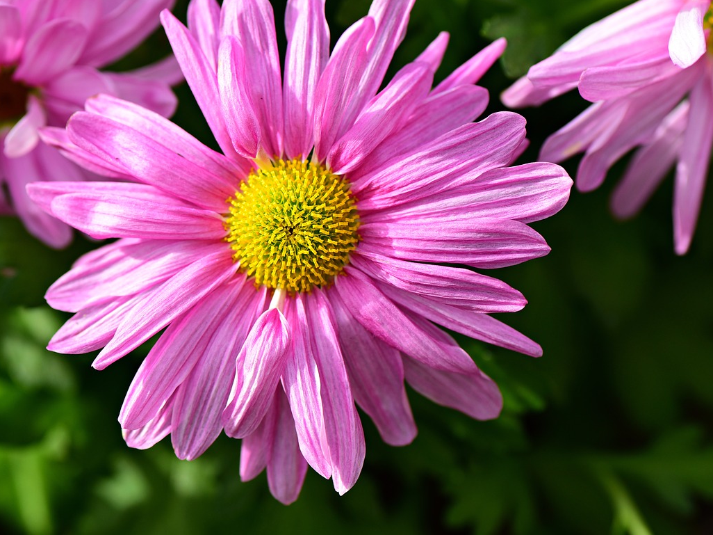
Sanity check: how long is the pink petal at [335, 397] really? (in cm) 2.3 cm
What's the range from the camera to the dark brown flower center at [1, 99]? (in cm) 16.0 cm
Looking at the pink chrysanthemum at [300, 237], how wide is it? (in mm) 62 mm
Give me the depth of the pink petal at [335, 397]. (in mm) 134 mm
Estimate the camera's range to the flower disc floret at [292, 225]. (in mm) 140 mm
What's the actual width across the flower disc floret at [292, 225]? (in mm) 16 mm
